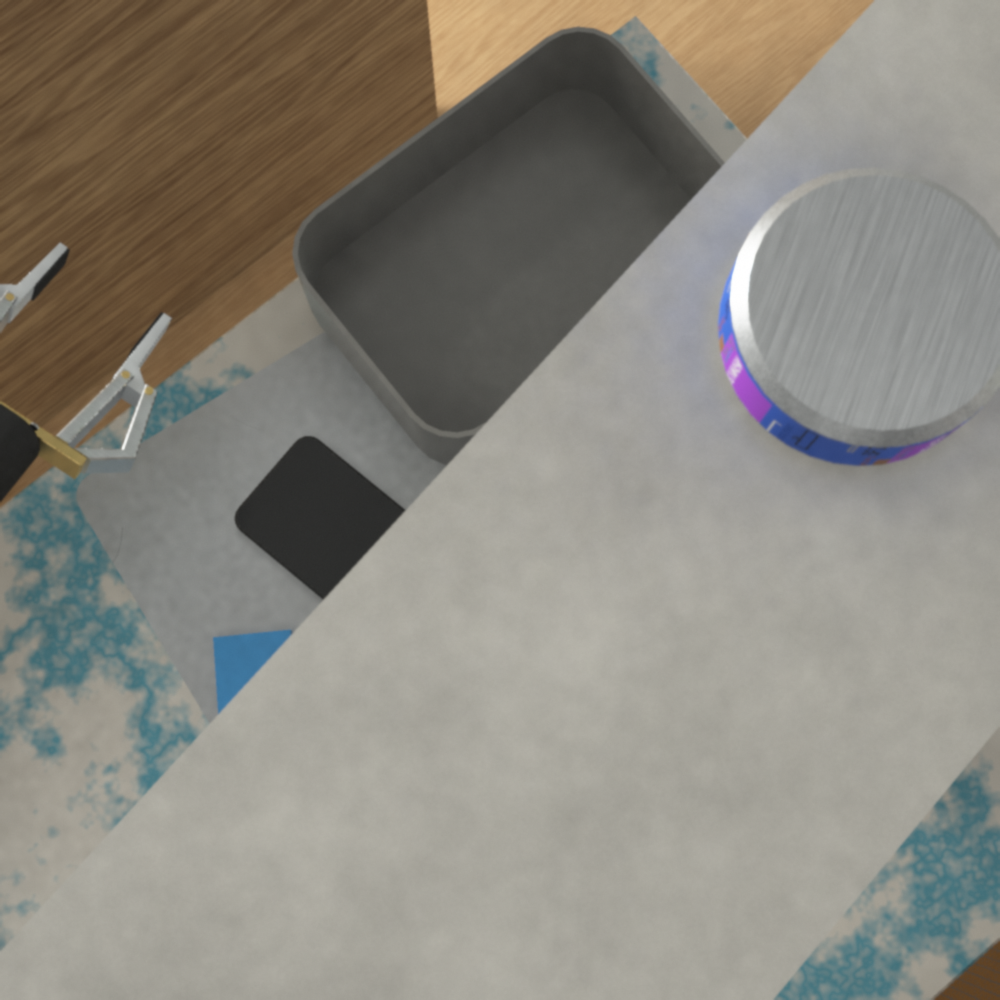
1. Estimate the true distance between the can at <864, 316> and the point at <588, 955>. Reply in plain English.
Best guess: 20.1 centimetres.
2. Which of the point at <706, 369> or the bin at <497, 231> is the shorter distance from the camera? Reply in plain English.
The point at <706, 369> is nearer the lens.
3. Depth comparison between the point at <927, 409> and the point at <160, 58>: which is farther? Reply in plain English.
The point at <160, 58> is the more distant one.
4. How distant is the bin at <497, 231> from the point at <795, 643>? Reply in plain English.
Somewhere around 61.5 centimetres.
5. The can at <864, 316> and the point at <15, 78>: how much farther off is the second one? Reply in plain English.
The point at <15, 78> is farther by 67.1 centimetres.
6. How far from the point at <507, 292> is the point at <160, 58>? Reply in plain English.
Estimated: 40.6 centimetres.
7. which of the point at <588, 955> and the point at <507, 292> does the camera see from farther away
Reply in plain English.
Probably the point at <507, 292>.
